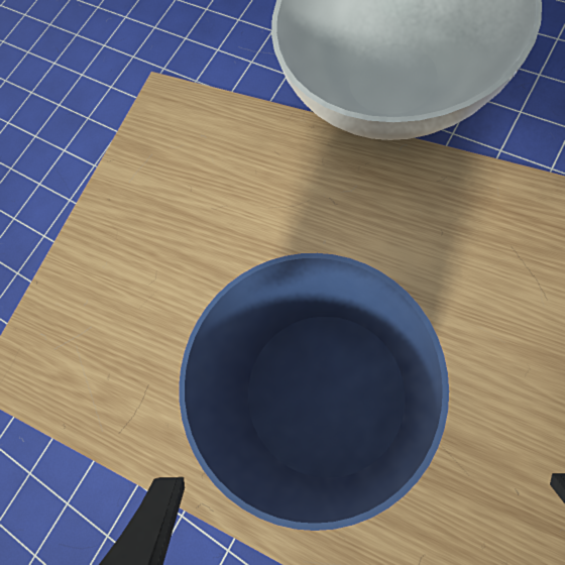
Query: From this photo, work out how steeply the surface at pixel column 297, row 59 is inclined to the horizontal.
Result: 59°
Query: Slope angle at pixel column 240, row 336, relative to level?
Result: 88°
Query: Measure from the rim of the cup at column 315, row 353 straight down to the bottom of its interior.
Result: 8.5 centimetres
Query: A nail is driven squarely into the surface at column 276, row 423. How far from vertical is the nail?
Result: 0°
